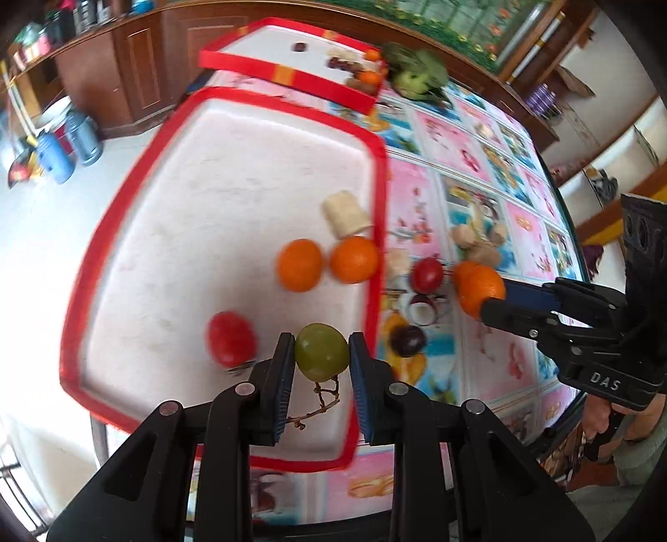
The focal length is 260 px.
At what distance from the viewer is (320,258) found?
17.2 centimetres

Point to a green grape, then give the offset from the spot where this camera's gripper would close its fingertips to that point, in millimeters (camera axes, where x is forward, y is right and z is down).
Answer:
(321, 352), offset (-21, 1, 0)

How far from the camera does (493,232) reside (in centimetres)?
26.5

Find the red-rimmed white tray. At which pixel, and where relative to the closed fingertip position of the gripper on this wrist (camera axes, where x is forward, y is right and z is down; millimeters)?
[377, 174], offset (108, 56, -133)

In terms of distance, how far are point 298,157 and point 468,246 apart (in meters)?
0.203

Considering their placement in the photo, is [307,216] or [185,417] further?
[307,216]

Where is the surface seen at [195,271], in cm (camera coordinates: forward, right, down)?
(16.8, -8.9, -0.2)

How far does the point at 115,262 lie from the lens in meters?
0.148

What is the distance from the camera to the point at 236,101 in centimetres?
21.5

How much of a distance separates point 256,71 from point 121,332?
33.8cm

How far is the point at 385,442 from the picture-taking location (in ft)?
0.221

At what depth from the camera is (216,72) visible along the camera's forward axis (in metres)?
0.253

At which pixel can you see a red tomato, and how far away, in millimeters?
[231,339], 137 millimeters

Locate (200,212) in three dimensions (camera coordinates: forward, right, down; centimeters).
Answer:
(18.3, -9.5, -4.8)

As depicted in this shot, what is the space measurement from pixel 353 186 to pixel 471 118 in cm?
42.5

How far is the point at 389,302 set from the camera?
212 mm

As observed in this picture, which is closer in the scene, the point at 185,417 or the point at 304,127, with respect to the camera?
the point at 185,417

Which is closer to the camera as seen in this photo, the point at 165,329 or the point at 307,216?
the point at 165,329

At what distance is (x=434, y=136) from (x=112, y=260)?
424 millimetres

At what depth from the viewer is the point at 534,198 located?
37.3 cm
